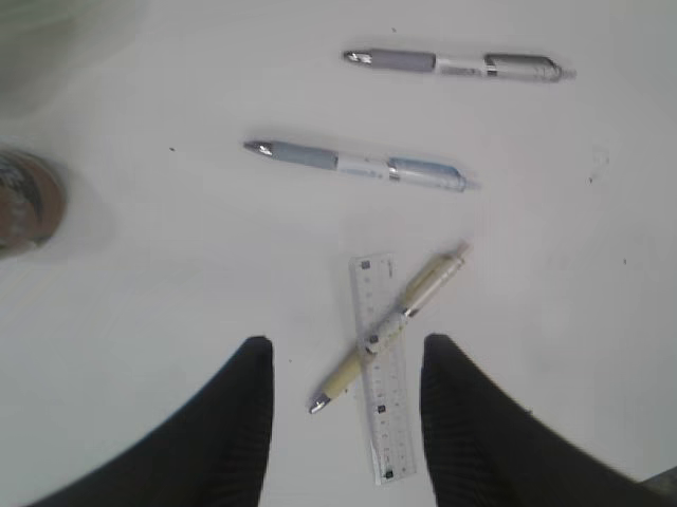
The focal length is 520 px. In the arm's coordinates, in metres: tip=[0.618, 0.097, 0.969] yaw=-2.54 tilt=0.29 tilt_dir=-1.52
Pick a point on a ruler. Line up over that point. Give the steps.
Ruler: at (372, 271)
Spot straight below the gripper: (293, 246)
Offset right in the picture: about 0.049 m
Offset up in the picture: about -0.014 m
Picture right, in the arm's axes = (cos(yaw), sin(yaw)) = (cos(-2.54), sin(-2.54)) = (-0.824, -0.566)
Picture up, in the arm's axes = (-sin(yaw), cos(yaw)) = (0.566, -0.824)
Move = offset right * picture right + offset up * picture up = 0.049 * (-0.824, -0.566) + (-0.014) * (0.566, -0.824) = (-0.048, -0.016) m
New position = tip + move = (0.618, 0.097) + (-0.048, -0.016) = (0.570, 0.081) m
Distance to move = sqrt((-0.048)^2 + (-0.016)^2) = 0.051 m
Lined up already (within 0.02 m)? 0.051 >= 0.02, so no
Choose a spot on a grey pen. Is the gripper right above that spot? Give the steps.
Grey pen: at (523, 68)
Spot straight below the gripper: (293, 246)
Offset right in the picture: about 0.142 m
Offset up in the picture: about 0.111 m
Picture right, in the arm's axes = (cos(yaw), sin(yaw)) = (cos(-2.54), sin(-2.54)) = (-0.824, -0.566)
Picture up, in the arm's axes = (-sin(yaw), cos(yaw)) = (0.566, -0.824)
Move = offset right * picture right + offset up * picture up = 0.142 * (-0.824, -0.566) + 0.111 * (0.566, -0.824) = (-0.054, -0.172) m
New position = tip + move = (0.618, 0.097) + (-0.054, -0.172) = (0.564, -0.075) m
Distance to move = sqrt((-0.054)^2 + (-0.172)^2) = 0.180 m
Lined up (within 0.02 m)? 0.180 >= 0.02, so no
